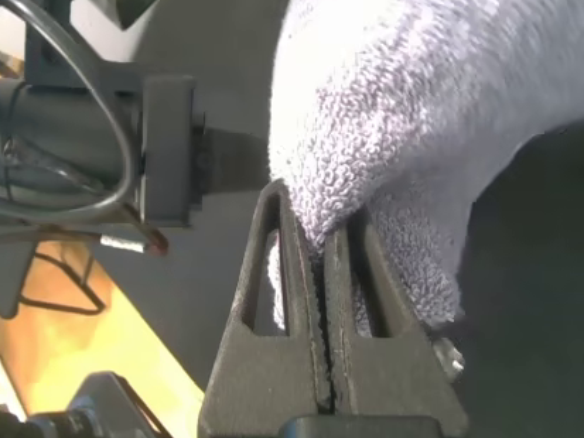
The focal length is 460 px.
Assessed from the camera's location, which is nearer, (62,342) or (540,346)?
(540,346)

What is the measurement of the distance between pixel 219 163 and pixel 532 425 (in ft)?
0.915

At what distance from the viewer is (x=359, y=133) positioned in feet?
0.351

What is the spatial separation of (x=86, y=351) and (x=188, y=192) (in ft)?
5.992

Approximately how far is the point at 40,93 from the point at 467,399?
331 mm

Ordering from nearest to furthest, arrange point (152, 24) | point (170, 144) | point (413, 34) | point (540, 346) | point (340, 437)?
point (340, 437) < point (413, 34) < point (170, 144) < point (540, 346) < point (152, 24)

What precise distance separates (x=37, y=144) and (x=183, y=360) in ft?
1.257

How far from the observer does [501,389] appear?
0.326 metres

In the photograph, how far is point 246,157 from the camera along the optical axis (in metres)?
0.188

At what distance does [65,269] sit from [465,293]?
5.961 ft

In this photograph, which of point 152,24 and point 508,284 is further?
point 152,24

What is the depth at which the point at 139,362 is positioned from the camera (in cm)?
155.1

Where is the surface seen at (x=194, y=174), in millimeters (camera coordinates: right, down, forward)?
(-37, -17, 172)

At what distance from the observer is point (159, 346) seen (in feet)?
4.952

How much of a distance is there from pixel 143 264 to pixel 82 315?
4.674 ft

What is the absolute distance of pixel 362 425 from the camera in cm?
6.4

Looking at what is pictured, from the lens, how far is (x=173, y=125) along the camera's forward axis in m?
0.158

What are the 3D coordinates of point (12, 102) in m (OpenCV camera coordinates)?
(-0.112, -0.047, 0.176)

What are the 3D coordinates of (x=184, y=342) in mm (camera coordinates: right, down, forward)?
(-121, 139, 511)

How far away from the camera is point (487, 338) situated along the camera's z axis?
337 millimetres

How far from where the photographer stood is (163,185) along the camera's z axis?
6.28 inches

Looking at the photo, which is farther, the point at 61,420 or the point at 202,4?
the point at 202,4

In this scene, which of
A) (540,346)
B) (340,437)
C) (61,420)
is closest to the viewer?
(340,437)
